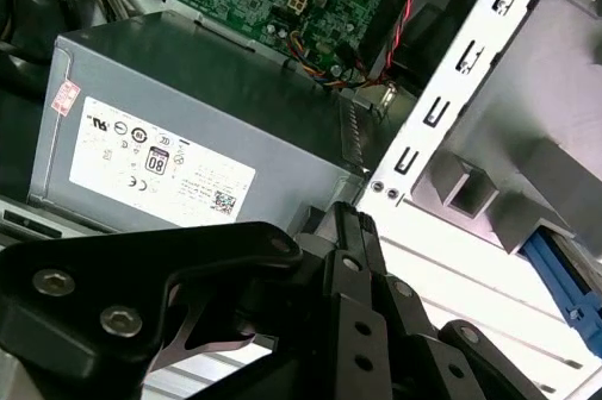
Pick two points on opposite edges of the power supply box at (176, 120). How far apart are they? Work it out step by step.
Actual size: about 15.3 cm
Opposite edges: (42, 122), (340, 119)
Size in pixels = sqrt((340 - 42)^2 + (122 - 119)^2) = 298 px
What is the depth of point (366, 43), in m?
0.245
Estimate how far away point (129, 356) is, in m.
0.069
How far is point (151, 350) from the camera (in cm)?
7.3
